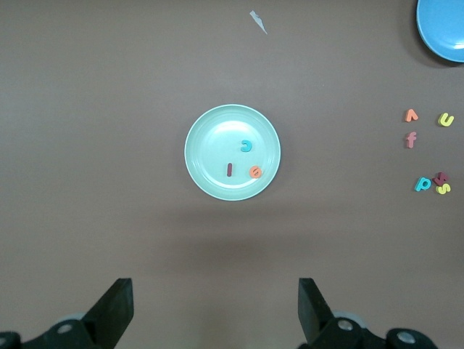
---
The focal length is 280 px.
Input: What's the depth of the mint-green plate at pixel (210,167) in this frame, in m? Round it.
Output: 0.60 m
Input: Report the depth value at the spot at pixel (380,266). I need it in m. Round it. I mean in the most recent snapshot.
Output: 0.62 m
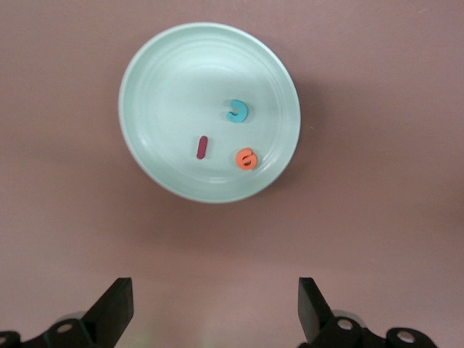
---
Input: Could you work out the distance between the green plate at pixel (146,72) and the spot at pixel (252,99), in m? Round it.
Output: 0.12 m
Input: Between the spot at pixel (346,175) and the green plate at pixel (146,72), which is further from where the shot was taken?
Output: the spot at pixel (346,175)
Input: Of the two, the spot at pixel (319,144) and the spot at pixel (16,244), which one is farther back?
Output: the spot at pixel (16,244)
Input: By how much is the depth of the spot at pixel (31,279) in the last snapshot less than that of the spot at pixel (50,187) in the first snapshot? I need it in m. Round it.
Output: 0.15 m
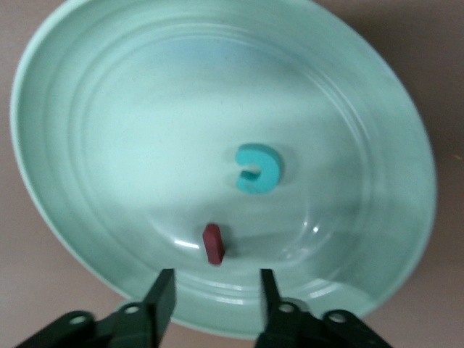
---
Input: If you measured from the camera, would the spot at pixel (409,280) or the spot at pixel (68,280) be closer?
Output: the spot at pixel (409,280)
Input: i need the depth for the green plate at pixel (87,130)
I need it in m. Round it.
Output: 0.14 m
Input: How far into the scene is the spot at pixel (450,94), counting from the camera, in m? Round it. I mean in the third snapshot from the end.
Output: 0.57 m
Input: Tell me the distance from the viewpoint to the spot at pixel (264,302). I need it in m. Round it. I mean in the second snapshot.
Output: 0.46 m
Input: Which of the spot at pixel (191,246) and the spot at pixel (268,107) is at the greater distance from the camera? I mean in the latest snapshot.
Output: the spot at pixel (191,246)
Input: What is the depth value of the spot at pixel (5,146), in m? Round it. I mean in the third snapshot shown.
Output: 0.17 m
